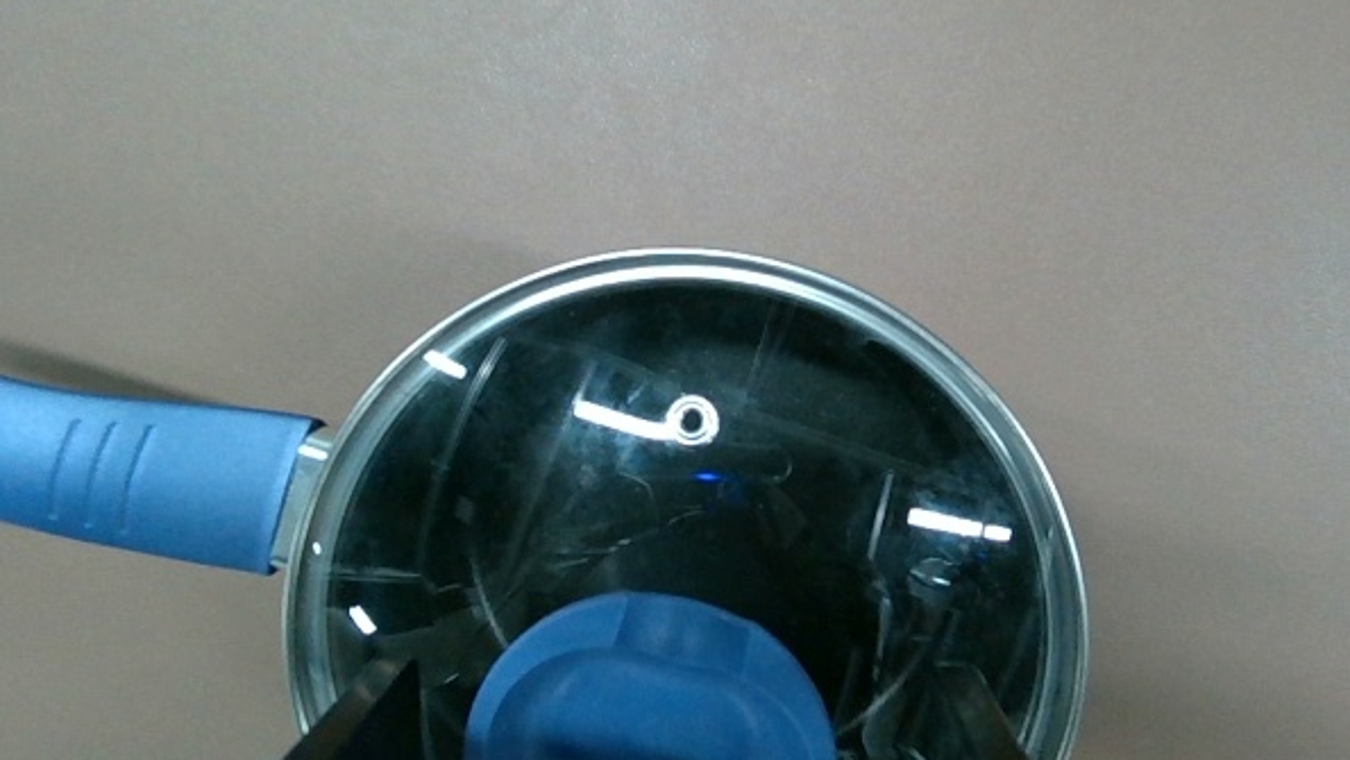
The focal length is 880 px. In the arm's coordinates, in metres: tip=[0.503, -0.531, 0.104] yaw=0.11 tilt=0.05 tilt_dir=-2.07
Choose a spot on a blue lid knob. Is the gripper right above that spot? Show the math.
Blue lid knob: at (652, 704)
Where the gripper would land: (678, 680)
Offset right in the picture ~ -0.002 m
Offset up in the picture ~ 0.011 m, ignoring height (the point only appears below the landing spot because of the viewpoint)
Picture right, in the arm's axes = (cos(yaw), sin(yaw)) = (cos(0.11), sin(0.11)) = (0.994, 0.110)
Picture up, in the arm's axes = (-sin(yaw), cos(yaw)) = (-0.110, 0.994)
Move = offset right * picture right + offset up * picture up = -0.002 * (0.994, 0.110) + 0.011 * (-0.110, 0.994) = (-0.003, 0.011) m
Goal = tip + move = (0.503, -0.531) + (-0.003, 0.011) = (0.500, -0.520) m
Length of the move = sqrt((-0.003)**2 + 0.011**2) = 0.011 m
Lined up (within 0.02 m)? 0.011 < 0.02, so yes
